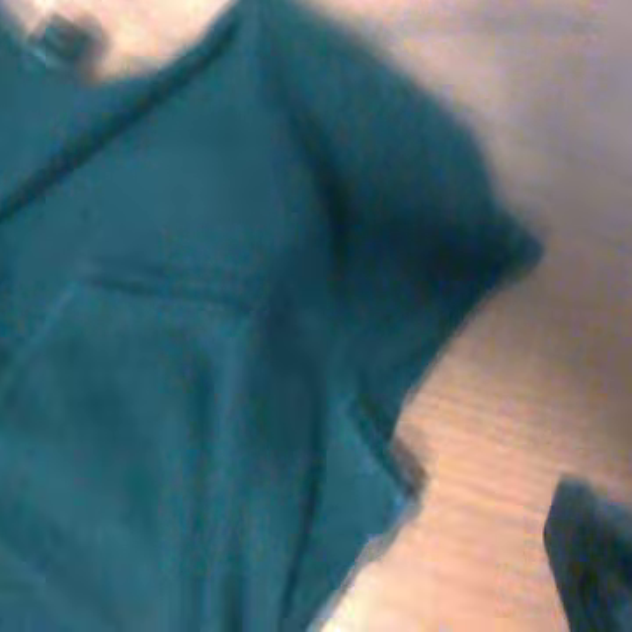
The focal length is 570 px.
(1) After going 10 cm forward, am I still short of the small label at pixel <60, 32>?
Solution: Yep.
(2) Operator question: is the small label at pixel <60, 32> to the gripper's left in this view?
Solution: Yep.
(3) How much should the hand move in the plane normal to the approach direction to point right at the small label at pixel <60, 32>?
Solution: 9.3 cm to the left, 8.0 cm up.
